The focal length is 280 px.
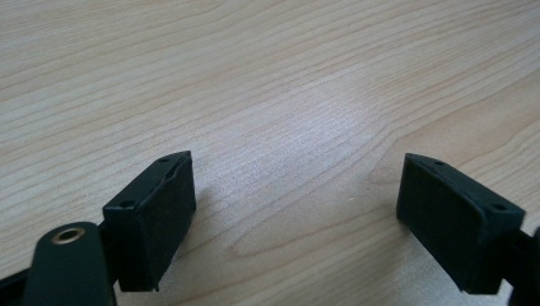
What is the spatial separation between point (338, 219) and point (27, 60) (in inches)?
6.62

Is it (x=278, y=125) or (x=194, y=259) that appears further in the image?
(x=278, y=125)

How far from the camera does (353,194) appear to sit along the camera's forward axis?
10.6cm

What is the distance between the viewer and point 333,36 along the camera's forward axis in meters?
0.148

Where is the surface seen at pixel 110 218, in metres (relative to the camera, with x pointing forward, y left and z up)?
(0.061, 0.035, -0.014)

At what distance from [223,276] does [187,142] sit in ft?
0.181

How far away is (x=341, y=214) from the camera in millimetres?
102

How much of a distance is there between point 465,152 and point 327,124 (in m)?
0.058

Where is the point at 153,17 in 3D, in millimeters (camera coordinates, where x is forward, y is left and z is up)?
(155, 66, 77)

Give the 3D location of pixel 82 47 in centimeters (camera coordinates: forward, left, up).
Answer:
(14.3, 9.8, 5.5)

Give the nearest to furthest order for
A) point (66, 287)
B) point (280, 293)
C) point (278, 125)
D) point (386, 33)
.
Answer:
1. point (66, 287)
2. point (280, 293)
3. point (278, 125)
4. point (386, 33)

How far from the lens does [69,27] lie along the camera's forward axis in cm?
15.1

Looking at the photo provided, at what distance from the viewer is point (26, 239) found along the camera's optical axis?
0.098 metres

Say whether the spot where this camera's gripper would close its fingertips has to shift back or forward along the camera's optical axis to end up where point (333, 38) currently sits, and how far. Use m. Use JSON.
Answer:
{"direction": "forward", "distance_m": 0.034}

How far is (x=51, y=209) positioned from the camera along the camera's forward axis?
0.103 metres

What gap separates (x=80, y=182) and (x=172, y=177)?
2.31 inches

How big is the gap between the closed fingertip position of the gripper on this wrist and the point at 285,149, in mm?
10

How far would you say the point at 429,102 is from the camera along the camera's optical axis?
0.417 ft

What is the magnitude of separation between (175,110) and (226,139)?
29 mm

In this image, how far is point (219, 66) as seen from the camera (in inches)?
5.40

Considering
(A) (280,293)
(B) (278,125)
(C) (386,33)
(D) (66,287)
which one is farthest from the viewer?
(C) (386,33)

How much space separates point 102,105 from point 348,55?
12.1 cm

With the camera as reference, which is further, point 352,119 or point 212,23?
point 212,23

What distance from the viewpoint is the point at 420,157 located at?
8.5cm

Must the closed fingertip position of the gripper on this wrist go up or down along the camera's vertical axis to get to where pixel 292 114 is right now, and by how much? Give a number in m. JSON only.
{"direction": "up", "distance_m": 0.025}

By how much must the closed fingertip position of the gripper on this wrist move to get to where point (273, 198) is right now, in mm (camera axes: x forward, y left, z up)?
(-8, 8, -10)
